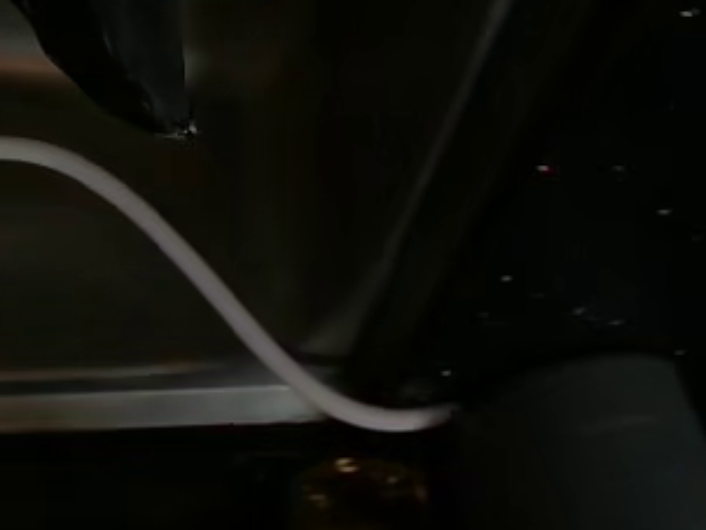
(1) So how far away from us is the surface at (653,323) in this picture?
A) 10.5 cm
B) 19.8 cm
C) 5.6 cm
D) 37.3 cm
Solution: D
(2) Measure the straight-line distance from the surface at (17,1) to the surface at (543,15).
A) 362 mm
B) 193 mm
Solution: B
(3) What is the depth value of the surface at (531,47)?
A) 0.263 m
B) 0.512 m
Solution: A
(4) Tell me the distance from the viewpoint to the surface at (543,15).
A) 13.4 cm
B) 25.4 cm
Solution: B
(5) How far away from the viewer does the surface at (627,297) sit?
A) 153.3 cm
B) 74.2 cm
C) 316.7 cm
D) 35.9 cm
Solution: D
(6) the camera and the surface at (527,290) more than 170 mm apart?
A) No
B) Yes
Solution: B
